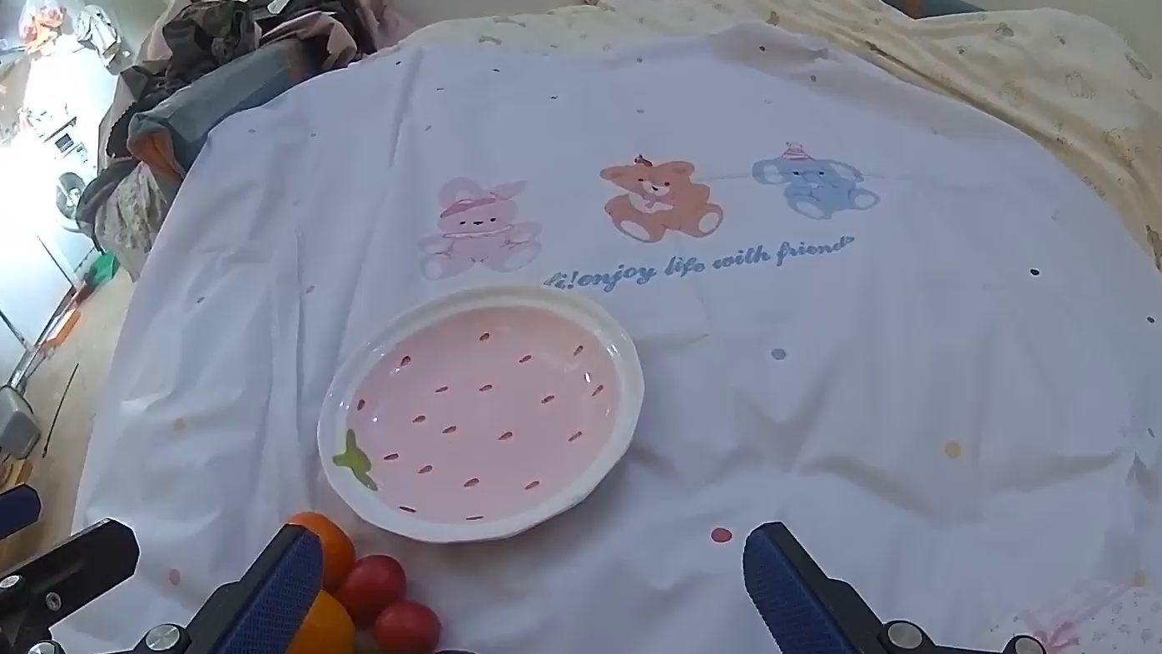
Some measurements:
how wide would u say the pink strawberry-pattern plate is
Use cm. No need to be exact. 20
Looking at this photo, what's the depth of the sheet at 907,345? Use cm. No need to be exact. 28
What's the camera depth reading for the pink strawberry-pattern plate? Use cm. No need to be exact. 33
